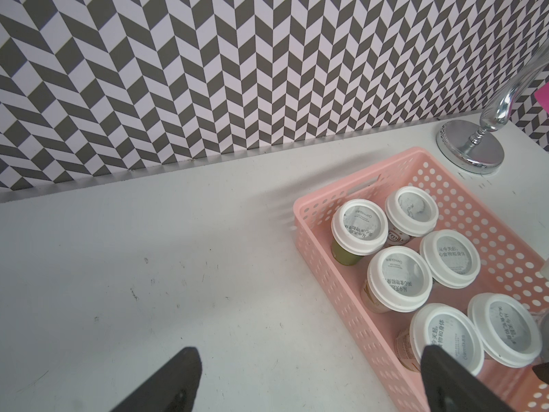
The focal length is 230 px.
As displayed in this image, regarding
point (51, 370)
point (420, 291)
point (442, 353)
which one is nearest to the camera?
point (442, 353)

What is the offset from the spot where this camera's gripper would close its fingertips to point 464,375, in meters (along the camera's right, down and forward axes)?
(0.050, -0.006, -0.028)

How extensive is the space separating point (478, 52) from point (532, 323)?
52.2 centimetres

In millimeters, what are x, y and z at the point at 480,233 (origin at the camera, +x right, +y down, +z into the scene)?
(310, 38, 315)

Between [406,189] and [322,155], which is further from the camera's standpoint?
[322,155]

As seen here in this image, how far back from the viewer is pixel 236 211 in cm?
38.3

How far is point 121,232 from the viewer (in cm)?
35.5

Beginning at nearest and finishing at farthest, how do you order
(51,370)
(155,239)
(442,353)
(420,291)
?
(442,353), (420,291), (51,370), (155,239)

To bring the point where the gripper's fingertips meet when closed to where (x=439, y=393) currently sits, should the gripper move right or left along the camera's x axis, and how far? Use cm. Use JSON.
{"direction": "right", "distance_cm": 4.4}

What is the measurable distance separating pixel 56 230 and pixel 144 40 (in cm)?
26.8

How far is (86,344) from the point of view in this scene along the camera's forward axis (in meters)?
0.274

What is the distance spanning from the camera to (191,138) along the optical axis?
0.421 m

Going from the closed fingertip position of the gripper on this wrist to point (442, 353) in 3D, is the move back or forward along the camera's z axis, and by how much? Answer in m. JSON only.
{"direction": "back", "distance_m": 0.018}

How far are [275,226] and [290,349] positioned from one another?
0.166m

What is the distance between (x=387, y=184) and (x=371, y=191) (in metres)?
0.038

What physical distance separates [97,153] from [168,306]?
0.255m

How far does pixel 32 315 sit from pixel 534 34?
1006 millimetres

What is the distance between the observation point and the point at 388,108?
513 mm

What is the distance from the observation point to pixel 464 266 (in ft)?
0.853

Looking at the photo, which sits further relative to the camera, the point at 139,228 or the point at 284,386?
the point at 139,228

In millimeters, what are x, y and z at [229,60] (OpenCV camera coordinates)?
(-62, -193, 349)

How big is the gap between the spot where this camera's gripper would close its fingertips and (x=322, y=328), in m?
0.220

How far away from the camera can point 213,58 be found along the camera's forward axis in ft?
1.121

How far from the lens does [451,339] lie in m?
0.216

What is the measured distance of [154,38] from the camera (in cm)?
30.8

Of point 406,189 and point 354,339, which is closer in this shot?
point 354,339

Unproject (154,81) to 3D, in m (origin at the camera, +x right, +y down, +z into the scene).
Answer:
(-0.160, -0.158, 0.342)
